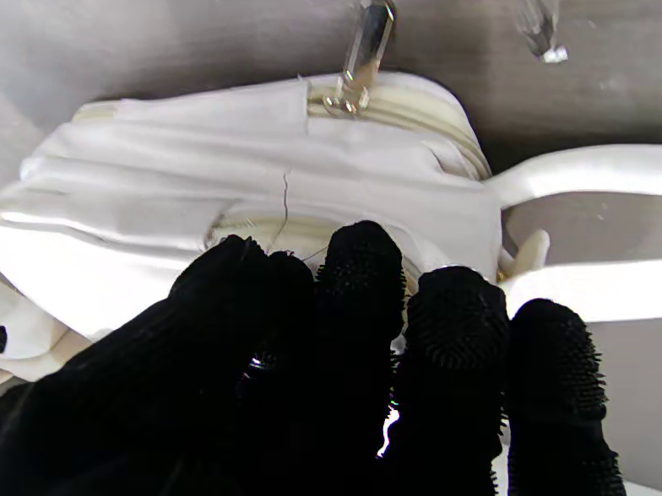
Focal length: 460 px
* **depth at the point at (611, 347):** 26.9 centimeters.
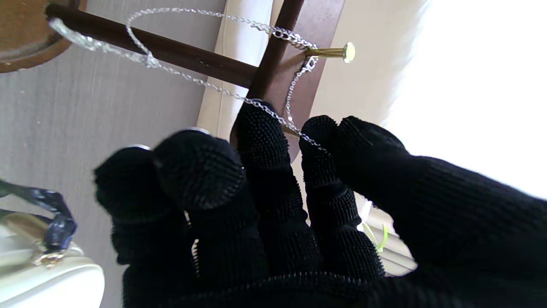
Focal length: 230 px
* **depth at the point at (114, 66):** 21.8 centimeters.
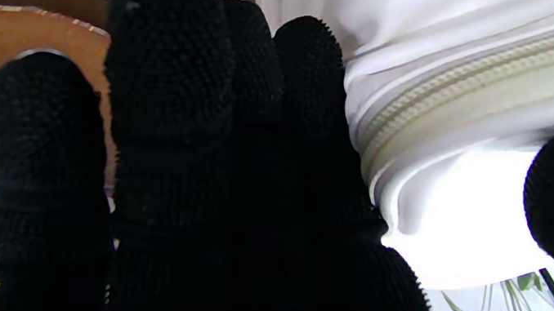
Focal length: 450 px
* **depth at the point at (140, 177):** 8.4 centimeters.
